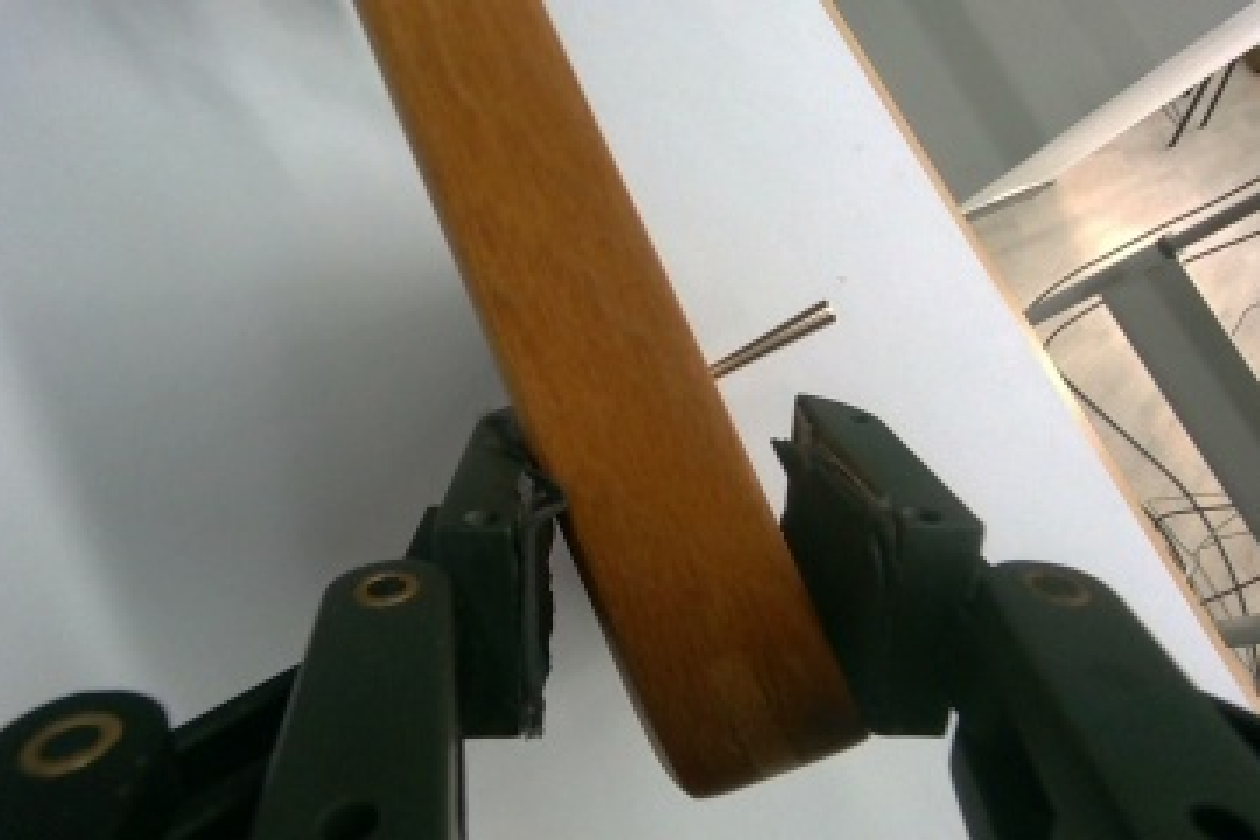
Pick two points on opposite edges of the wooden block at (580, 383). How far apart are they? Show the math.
True size ≈ 2.3 cm
Edge pixels: (515, 411), (692, 336)
Size in pixels = sqrt((692 - 515)^2 + (411 - 336)^2) = 192 px
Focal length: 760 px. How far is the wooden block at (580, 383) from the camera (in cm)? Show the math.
Depth = focal length * true size / size in pixels = 760 * 2.3 / 192 = 9.1 cm
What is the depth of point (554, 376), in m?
0.089
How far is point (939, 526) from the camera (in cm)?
7.4
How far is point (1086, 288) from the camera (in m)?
1.559
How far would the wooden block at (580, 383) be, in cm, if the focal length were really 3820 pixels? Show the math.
Depth = focal length * true size / size in pixels = 3820 * 2.3 / 192 = 45.8 cm
